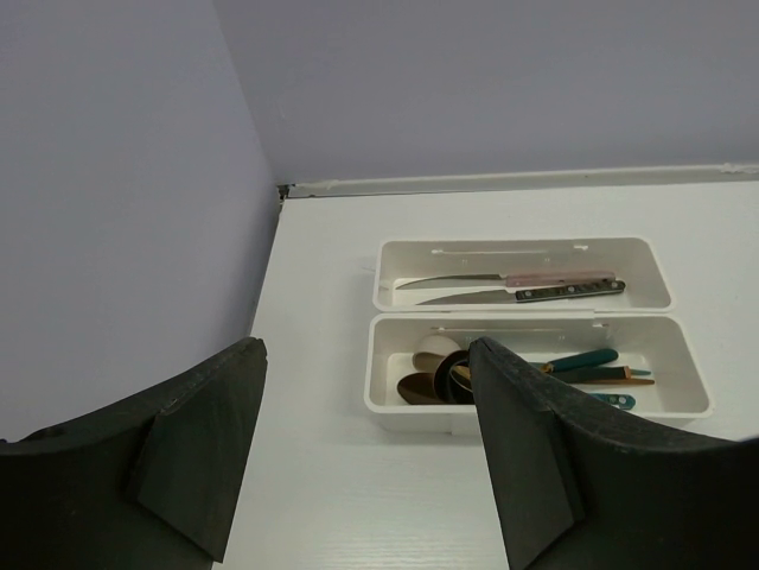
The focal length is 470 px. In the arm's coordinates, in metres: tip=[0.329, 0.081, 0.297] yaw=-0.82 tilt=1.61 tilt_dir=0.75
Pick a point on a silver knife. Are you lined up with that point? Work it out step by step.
Silver knife: pixel (601, 287)
Where the gripper would land if lowered vertically: (413, 549)
Error right in the picture ≈ 0.210 m
Error up in the picture ≈ 0.237 m
Picture right, in the arm's axes = (cos(yaw), sin(yaw)) = (cos(-0.82), sin(-0.82)) = (0.682, -0.731)
Picture up, in the arm's axes = (-sin(yaw), cos(yaw)) = (0.731, 0.682)
Move = error right × picture right + error up × picture up = 0.210 × (0.682, -0.731) + 0.237 × (0.731, 0.682) = (0.316, 0.008) m
New position = tip + move = (0.329, 0.081) + (0.316, 0.008) = (0.645, 0.089) m
Distance to move = √(0.316² + 0.008²) = 0.316 m
Lined up (within 0.02 m)? 0.316 ≥ 0.02, so no
